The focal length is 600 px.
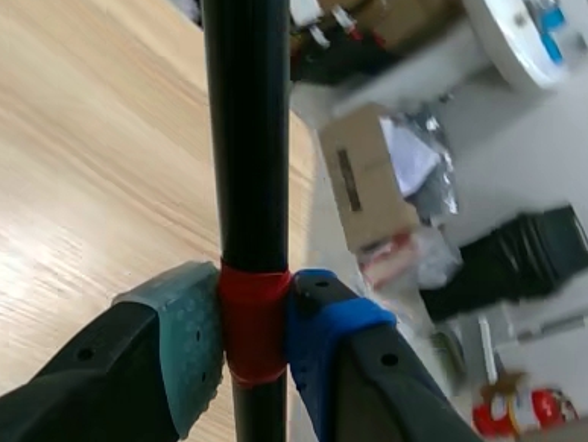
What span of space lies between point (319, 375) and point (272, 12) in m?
0.056

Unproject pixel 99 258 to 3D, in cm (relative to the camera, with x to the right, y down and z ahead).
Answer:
(-12.9, 2.6, 39.9)

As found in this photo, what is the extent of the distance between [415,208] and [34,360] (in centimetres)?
194.8

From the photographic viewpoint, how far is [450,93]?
95.92 inches

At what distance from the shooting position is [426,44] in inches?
89.72

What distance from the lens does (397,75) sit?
2244 millimetres

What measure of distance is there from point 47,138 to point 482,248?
2.033m

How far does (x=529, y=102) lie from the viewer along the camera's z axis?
2.316m

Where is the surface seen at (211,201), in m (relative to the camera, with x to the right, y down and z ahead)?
(-0.069, -0.016, 0.507)

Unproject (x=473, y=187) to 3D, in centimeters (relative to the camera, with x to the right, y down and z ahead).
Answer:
(73.6, -13.6, 244.0)

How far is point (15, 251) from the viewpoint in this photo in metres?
0.355

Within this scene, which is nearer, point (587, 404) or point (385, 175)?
point (385, 175)

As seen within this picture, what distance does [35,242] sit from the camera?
1.209ft

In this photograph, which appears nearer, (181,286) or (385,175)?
(181,286)

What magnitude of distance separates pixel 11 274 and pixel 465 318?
2.229m

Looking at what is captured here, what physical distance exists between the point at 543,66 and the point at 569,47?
0.224 metres

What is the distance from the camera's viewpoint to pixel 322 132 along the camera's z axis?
88.80 inches

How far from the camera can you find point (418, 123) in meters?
2.323

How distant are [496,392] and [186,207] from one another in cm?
221.5

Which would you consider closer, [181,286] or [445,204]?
[181,286]

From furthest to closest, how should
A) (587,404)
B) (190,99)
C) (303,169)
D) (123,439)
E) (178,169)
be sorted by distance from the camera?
(587,404) > (303,169) > (190,99) > (178,169) > (123,439)

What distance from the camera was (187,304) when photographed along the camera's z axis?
103 mm

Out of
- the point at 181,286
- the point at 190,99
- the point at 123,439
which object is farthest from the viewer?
the point at 190,99
